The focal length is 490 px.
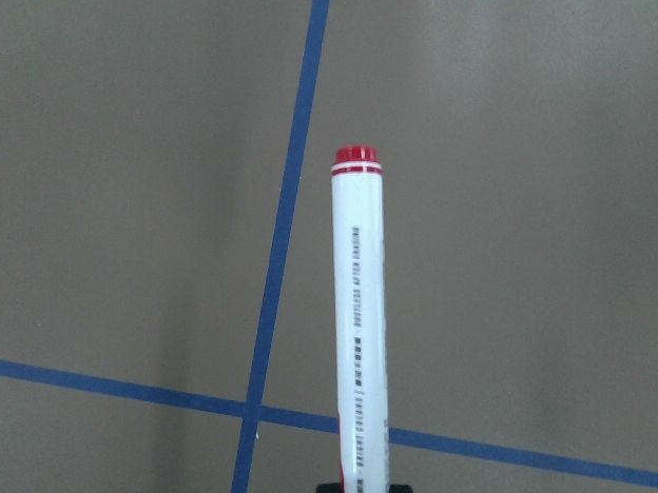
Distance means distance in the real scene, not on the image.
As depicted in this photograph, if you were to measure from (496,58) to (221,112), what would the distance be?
16.8 cm

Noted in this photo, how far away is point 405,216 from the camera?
29.9 cm

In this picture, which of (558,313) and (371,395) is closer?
(371,395)

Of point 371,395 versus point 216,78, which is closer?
point 371,395

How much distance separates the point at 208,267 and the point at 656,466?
12.19 inches

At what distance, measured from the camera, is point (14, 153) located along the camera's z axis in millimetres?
297

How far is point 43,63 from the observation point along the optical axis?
0.294 metres

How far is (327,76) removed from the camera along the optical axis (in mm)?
295

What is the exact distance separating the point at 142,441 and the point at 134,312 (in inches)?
3.25

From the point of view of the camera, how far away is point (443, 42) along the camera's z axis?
294mm

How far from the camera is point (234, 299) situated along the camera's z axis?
302 mm

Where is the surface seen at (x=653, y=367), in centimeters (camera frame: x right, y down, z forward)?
(20.3, 7.6, 30.5)

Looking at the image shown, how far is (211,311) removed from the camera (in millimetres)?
302

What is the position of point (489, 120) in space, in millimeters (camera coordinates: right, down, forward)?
(97, -76, 297)

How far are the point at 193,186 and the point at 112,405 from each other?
0.478ft

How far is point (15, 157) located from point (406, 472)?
1.018ft

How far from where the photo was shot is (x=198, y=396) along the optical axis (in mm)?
305

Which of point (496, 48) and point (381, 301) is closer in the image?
point (381, 301)

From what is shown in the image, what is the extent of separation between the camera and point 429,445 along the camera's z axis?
30.7 cm

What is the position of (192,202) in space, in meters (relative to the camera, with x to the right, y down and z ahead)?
(-0.083, -0.027, 0.299)

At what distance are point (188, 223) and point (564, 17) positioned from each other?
0.850 feet
